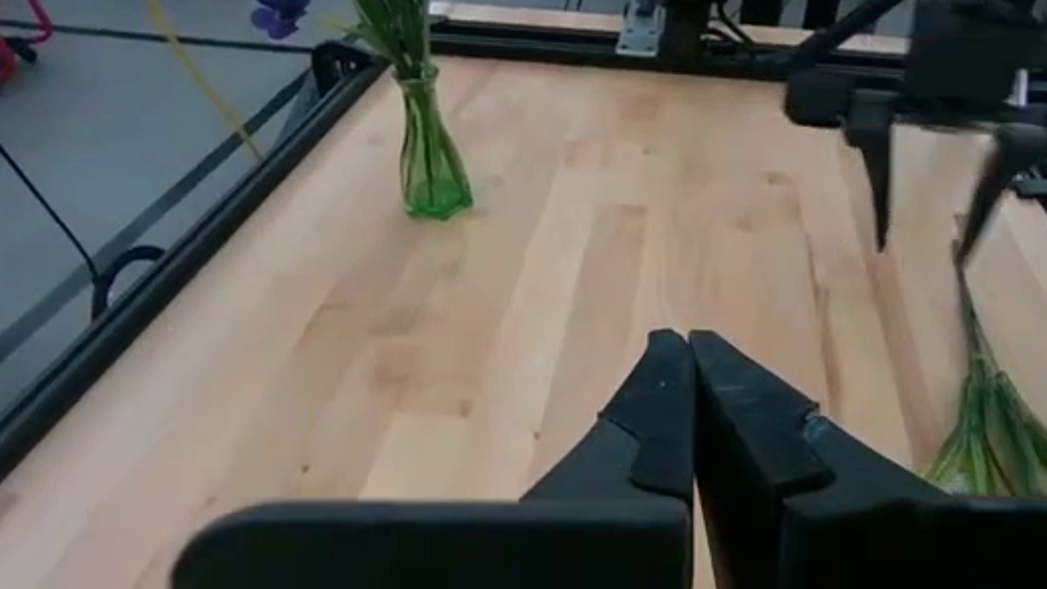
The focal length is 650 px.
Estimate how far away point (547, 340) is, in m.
0.47
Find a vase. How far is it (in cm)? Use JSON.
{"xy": [435, 175], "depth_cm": 56.0}
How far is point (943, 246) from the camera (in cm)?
57.0
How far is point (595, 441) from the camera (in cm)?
6.7
